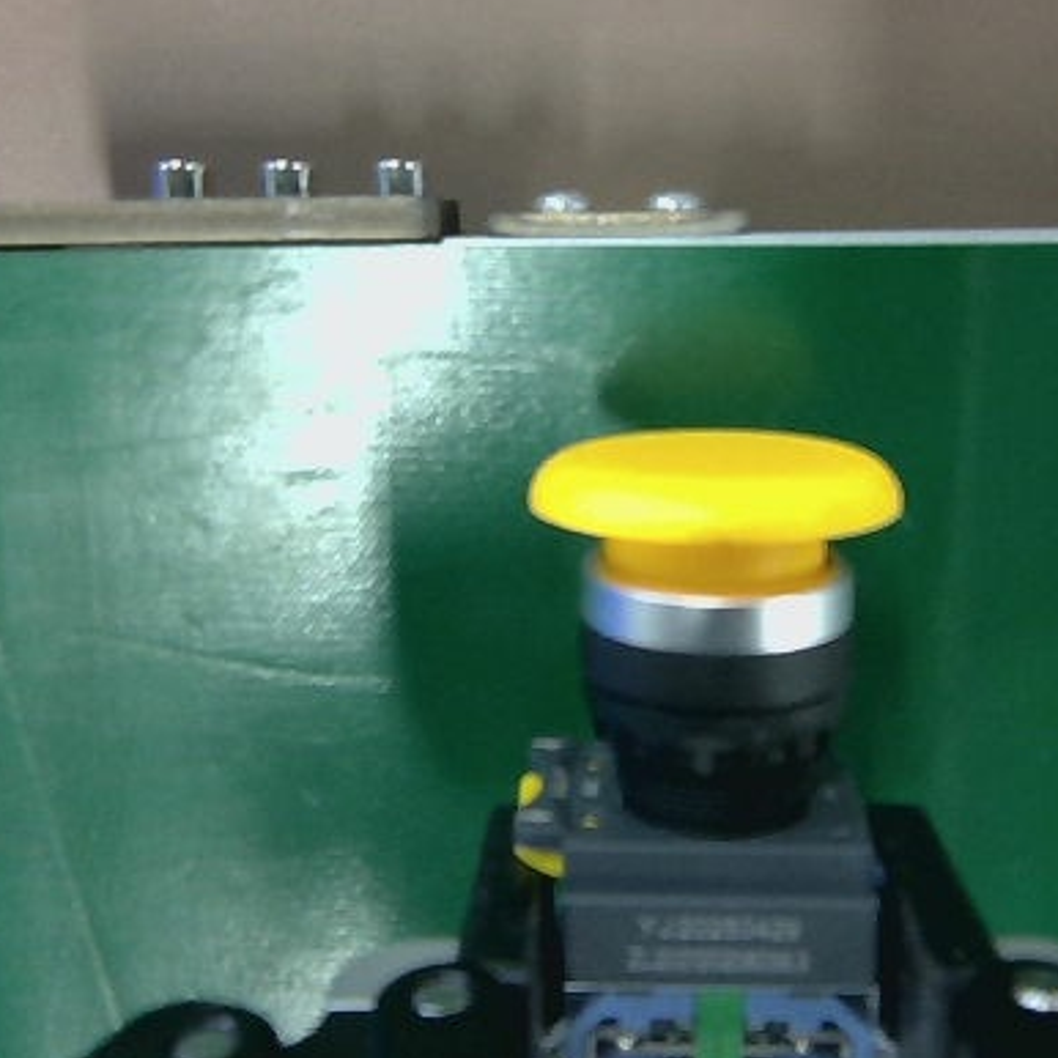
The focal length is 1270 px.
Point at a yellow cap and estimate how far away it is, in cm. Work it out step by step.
Location: (694, 511)
Edges: (533, 512), (900, 512)
Span in the image = 900 - 533 = 367 px
Real span ~ 4.2 cm
Distance from the camera = focal length * real span / span in the image = 1270 * 4.2 / 367 = 14.5 cm
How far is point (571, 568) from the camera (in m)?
0.175
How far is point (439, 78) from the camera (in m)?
0.226
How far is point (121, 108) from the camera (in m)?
0.227
